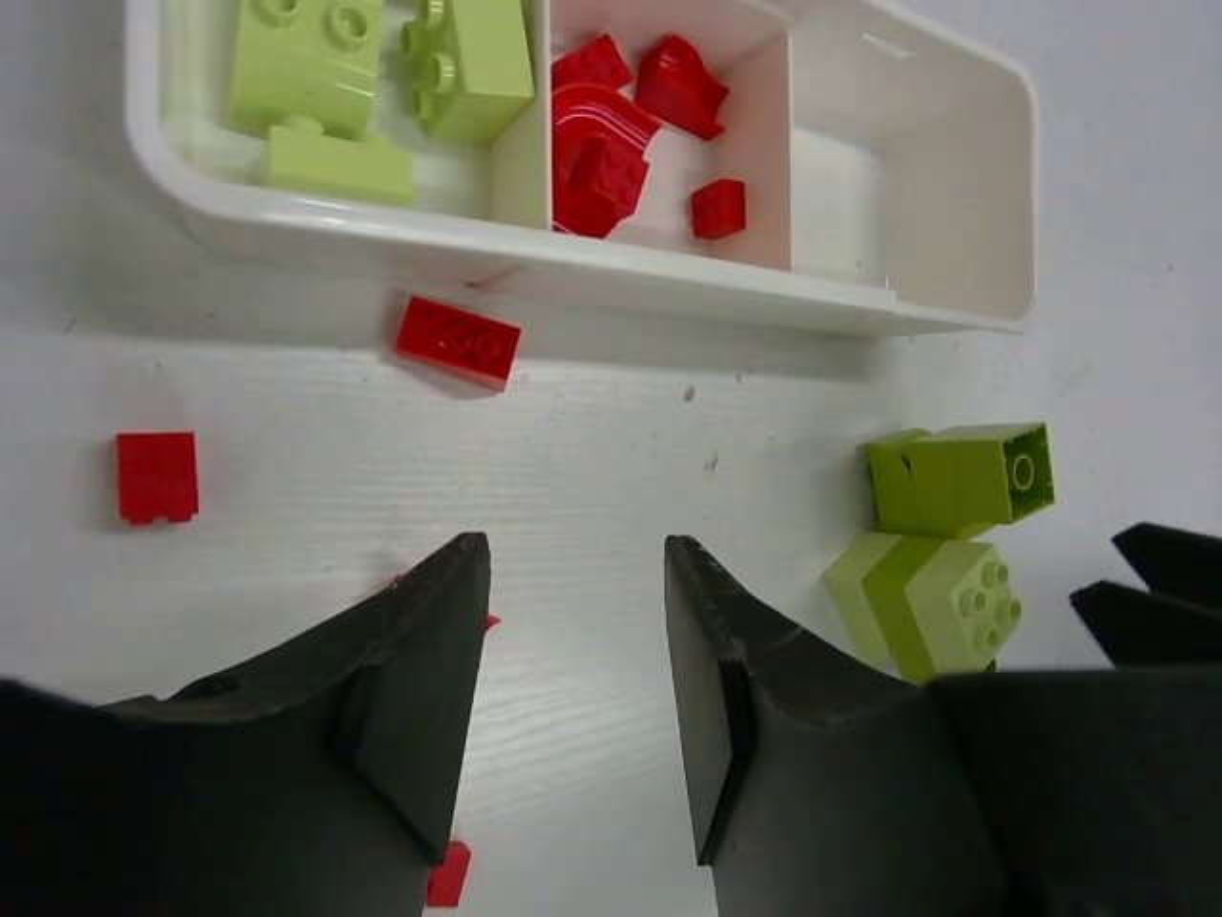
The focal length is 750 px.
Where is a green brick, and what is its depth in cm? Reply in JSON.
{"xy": [464, 46], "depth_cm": 18.1}
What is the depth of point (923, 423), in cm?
33.5
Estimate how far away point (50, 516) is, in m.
0.169
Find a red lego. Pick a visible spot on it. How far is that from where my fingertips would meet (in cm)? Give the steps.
Where the fingertips would meet: at (585, 550), depth ≈ 14.9 cm
Red lego: at (159, 488), depth ≈ 16.7 cm
Ahead = object depth − fingertip depth = 16.7 − 14.9 = 1.8 cm
Right of the fingertips ≈ -9.7 cm
Down from the fingertips ≈ -1.2 cm
Distance = √(ahead² + right² + down²) = √(1.8² + (-9.7)² + (-1.2)²) = 9.9 cm
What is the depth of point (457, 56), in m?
0.182
